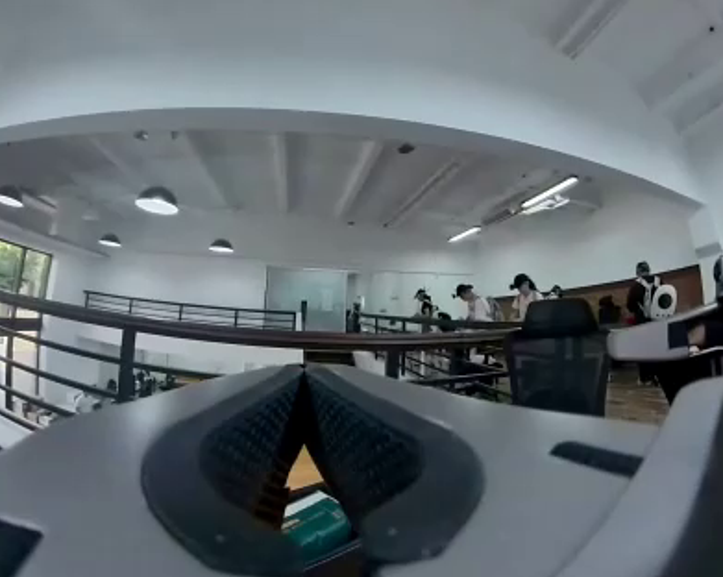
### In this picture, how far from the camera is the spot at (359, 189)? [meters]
It's 5.428 m away.

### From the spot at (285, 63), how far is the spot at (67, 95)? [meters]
approx 1.552 m

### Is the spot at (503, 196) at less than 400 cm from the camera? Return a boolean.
False

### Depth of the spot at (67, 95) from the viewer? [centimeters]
Roughly 90.6 cm from the viewpoint.

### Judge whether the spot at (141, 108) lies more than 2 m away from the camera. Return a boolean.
False

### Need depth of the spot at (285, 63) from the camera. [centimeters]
Estimated at 129.7 cm.

